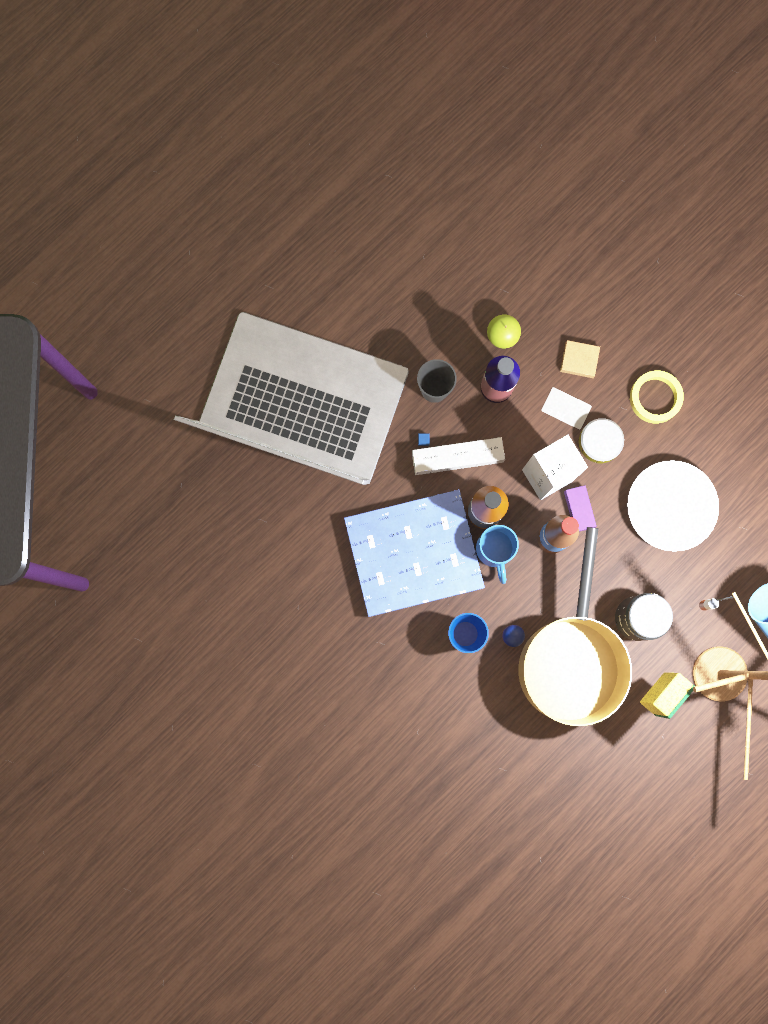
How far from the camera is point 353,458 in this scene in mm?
2438

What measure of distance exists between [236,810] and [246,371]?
851mm

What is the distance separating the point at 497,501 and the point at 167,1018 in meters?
1.144

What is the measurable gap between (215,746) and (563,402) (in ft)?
3.132

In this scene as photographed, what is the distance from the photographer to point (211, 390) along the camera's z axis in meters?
2.453

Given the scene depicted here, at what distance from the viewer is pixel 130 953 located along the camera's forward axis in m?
2.336

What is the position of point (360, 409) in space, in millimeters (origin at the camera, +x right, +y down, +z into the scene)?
(-46, -202, 2450)

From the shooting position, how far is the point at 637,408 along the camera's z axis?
2.440 meters

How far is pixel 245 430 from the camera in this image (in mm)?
2444

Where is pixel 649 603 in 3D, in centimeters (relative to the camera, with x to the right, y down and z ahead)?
(48.9, 16.8, 228.9)

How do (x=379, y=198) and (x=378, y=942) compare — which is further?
(x=379, y=198)

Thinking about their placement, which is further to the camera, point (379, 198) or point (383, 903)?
point (379, 198)

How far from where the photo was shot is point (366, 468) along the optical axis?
243.6 centimetres

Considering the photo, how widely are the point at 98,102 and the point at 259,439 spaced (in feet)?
2.547

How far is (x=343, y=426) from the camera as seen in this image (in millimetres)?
2445

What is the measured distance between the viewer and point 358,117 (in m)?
2.534
